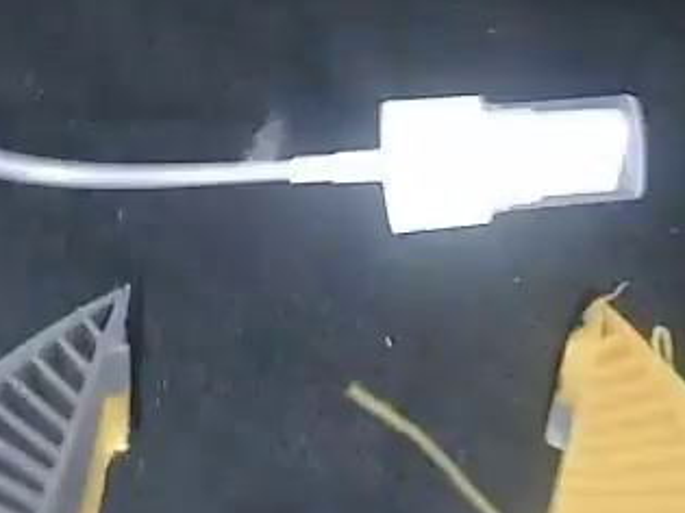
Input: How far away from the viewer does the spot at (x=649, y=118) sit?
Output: It's 17.5 cm away.
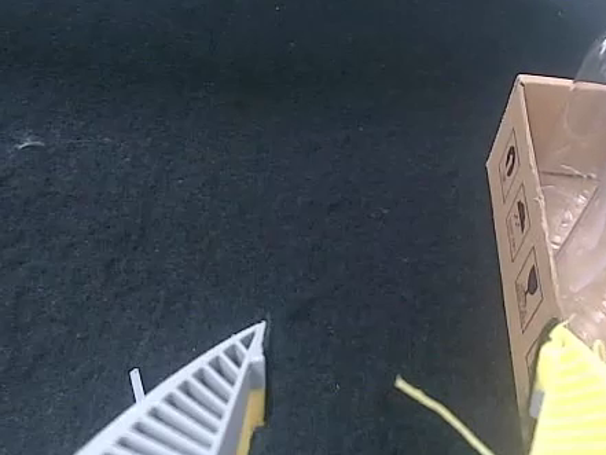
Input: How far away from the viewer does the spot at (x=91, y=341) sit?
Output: It's 22.9 cm away.
